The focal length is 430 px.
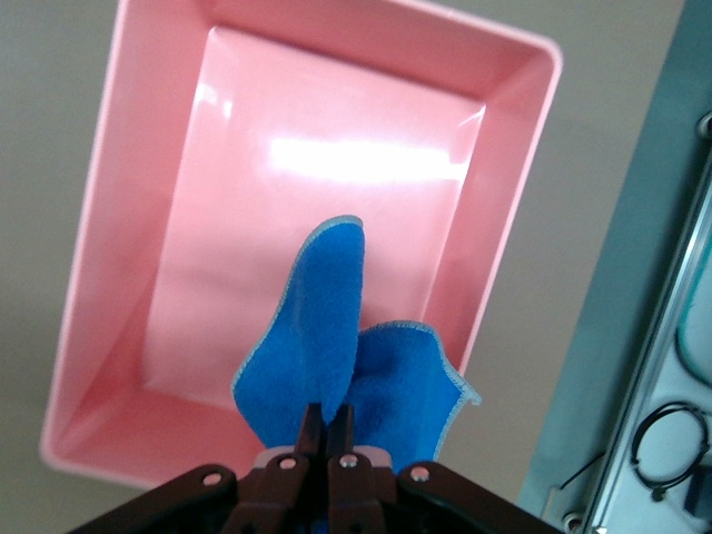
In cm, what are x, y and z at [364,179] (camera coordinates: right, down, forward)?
(0.4, -7.0, 34.1)

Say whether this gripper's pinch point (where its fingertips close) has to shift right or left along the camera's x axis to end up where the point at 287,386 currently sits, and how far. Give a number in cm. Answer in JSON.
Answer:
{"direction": "left", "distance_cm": 1.9}

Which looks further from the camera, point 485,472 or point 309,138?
point 485,472

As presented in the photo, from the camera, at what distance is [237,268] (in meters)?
0.349

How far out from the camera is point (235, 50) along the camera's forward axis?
323 mm

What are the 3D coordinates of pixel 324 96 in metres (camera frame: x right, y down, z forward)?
(-0.026, -0.133, 0.330)

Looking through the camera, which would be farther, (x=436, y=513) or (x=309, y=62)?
(x=309, y=62)

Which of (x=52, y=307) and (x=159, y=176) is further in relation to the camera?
(x=52, y=307)

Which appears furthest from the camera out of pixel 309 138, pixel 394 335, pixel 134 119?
pixel 309 138

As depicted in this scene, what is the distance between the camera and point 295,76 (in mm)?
327

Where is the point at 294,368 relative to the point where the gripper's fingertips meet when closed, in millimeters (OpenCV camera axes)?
(-17, -17, 20)

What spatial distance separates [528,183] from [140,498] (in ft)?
1.090

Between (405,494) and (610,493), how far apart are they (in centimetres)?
131.2

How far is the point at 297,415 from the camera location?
0.569 ft

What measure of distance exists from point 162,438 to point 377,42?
314 millimetres

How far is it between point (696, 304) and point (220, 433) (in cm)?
114.4

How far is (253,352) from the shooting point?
0.202 meters

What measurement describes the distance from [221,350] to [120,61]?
22.2 centimetres

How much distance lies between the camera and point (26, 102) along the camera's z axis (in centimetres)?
32.9

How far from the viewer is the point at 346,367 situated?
0.171m

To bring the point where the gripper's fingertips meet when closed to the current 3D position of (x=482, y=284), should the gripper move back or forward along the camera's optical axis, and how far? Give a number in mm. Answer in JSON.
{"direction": "forward", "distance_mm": 100}

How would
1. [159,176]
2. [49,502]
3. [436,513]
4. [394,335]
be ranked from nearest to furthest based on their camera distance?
[436,513] → [394,335] → [159,176] → [49,502]

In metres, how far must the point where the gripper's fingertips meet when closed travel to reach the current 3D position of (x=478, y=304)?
0.134

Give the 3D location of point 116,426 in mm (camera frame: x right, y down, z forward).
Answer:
(-175, 114, 307)

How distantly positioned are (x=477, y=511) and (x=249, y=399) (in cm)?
12.5

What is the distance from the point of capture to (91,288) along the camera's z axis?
0.875 feet

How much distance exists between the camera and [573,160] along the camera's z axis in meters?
0.343
